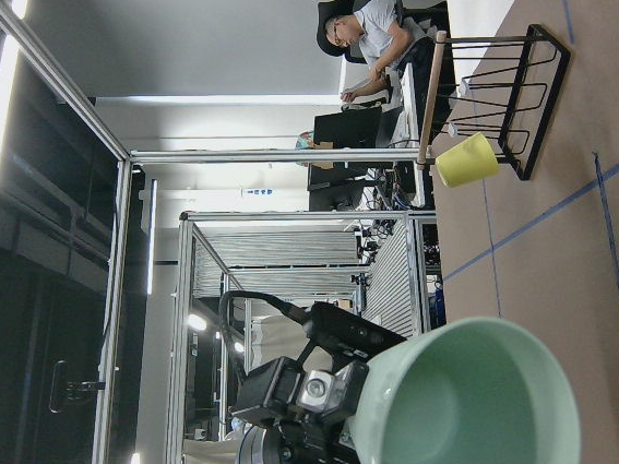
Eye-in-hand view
[request] Let me know the depth of the spot at (617,70).
[reply] 24.1 in.
[request] The spot at (111,296) and the spot at (496,212): which of them is farther from the lens?
[reply] The spot at (111,296).
[request] what depth is the spot at (572,372) at
[reply] 29.5 in.
[request] Tell me how far into the scene the spot at (501,55) sits, measured from the camera.
[reply] 38.1 in.
[request] Do you think the spot at (595,76) or the spot at (313,440) is closer to the camera?
[reply] The spot at (313,440).
